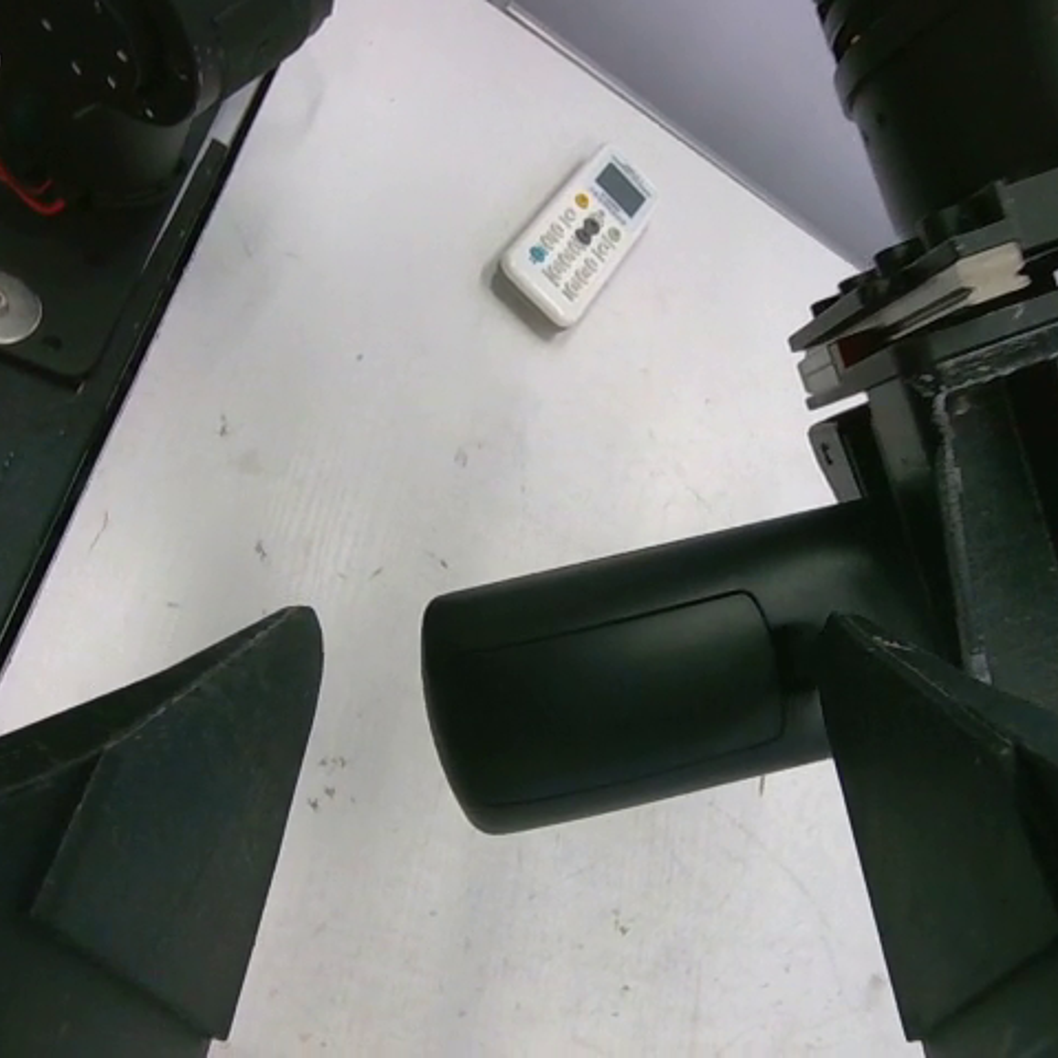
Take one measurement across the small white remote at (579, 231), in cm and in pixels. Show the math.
Actual size ≈ 4.7 cm
Opposite edges: (549, 205), (617, 265)
Size in pixels = √((617 − 549)² + (265 − 205)²) = 91 px
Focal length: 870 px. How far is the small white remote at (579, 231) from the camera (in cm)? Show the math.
Distance from the camera = focal length × actual size ÷ size in pixels = 870 × 4.7 ÷ 91 = 44.9 cm
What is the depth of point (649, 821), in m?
0.410
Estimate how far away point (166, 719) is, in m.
0.096
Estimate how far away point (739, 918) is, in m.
0.424
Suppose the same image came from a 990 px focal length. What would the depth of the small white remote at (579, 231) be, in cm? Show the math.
Distance from the camera = focal length × actual size ÷ size in pixels = 990 × 4.7 ÷ 91 = 51.1 cm
